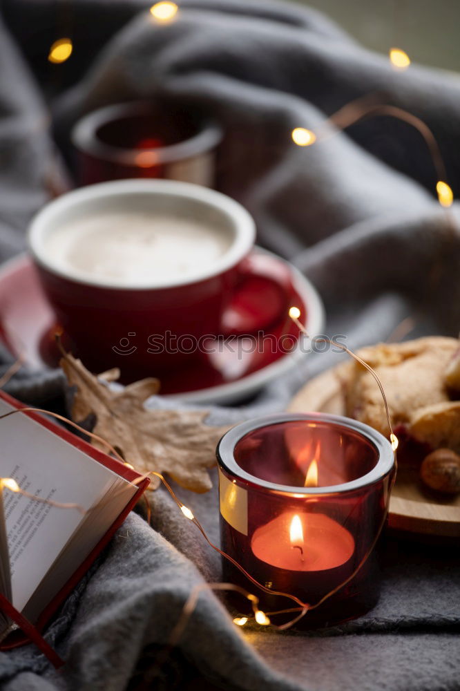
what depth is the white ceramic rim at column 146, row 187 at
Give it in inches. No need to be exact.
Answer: 25in, roughly.
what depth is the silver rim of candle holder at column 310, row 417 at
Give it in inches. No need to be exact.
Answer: 18in, roughly.
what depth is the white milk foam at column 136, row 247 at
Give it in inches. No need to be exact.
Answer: 23in, roughly.
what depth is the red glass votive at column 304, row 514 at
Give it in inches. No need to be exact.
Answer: 17in, roughly.
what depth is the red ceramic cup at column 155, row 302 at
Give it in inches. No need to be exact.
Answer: 22in, roughly.
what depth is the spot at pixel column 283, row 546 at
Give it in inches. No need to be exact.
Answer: 18in, roughly.
